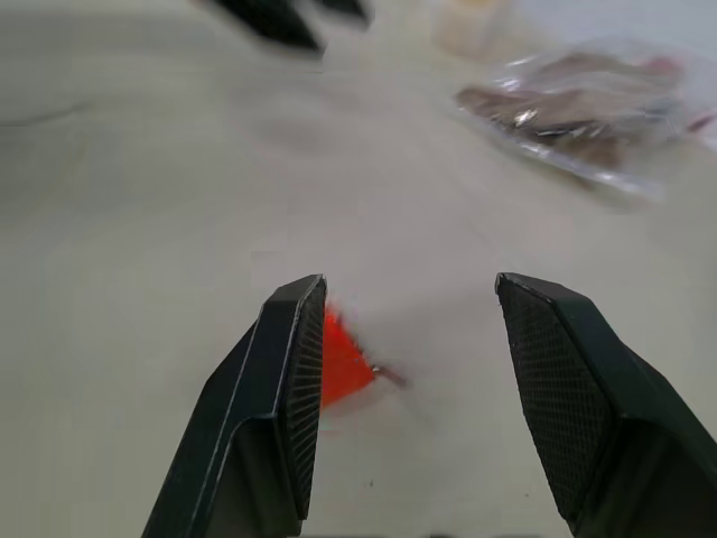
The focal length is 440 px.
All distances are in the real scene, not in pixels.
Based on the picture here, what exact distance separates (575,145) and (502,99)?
8.5cm

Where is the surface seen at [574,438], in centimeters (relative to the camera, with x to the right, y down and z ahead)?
(3.4, 2.6, 6.6)

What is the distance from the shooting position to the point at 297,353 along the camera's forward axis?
6.9 cm

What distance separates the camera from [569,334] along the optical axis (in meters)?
0.068

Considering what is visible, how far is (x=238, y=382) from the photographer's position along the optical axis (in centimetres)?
6.3

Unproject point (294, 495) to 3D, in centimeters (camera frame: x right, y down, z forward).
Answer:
(-0.9, 3.4, 6.7)

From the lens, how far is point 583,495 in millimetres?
64

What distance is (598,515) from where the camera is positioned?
6.3 cm

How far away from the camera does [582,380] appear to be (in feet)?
0.209

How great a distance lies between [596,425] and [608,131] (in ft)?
1.431

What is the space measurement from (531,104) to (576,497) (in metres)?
0.410

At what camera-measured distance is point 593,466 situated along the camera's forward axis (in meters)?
0.062

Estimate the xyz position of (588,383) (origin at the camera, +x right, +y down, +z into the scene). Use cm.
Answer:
(3.3, 1.6, 6.2)

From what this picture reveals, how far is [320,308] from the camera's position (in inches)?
3.72

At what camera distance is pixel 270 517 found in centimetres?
6.4

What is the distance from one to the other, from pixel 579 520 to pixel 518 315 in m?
0.037
